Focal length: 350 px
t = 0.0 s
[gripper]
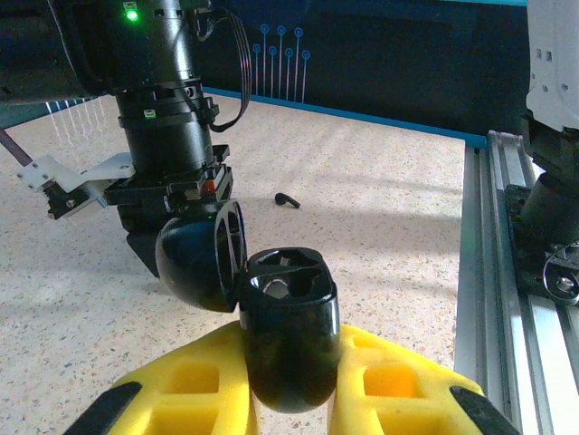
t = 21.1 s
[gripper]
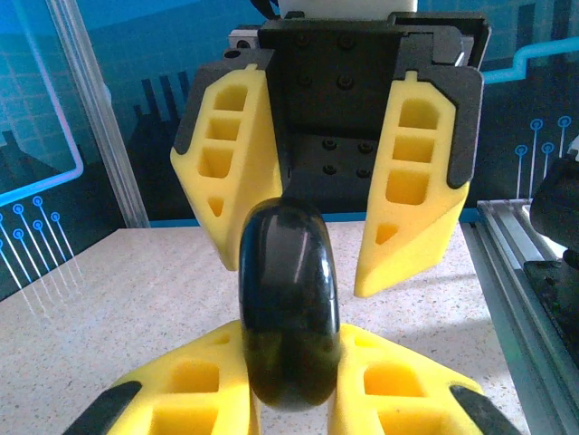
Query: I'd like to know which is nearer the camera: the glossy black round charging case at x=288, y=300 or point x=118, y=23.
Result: glossy black round charging case at x=288, y=300
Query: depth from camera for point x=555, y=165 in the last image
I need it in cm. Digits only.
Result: 29.5
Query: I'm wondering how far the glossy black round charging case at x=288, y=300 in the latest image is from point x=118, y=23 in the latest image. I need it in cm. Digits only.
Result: 79.2
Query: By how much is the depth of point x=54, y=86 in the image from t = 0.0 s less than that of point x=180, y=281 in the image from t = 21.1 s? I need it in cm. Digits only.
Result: 32.2
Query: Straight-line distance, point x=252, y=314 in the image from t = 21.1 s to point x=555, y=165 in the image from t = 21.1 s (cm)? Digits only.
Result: 33.4
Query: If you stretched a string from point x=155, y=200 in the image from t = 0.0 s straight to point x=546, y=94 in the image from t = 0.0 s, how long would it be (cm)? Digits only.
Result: 31.7
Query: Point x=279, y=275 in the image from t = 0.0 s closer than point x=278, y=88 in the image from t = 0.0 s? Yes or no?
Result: Yes.
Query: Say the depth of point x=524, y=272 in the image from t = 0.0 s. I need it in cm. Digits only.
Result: 32.8
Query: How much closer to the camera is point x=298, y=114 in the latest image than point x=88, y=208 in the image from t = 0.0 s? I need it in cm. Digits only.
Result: 10.1
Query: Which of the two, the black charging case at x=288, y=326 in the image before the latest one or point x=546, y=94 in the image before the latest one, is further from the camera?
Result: point x=546, y=94 in the image before the latest one
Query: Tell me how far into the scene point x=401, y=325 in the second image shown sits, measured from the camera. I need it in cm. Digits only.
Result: 36.4
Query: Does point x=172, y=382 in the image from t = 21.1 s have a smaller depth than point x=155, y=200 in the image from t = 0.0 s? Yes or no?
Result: Yes.
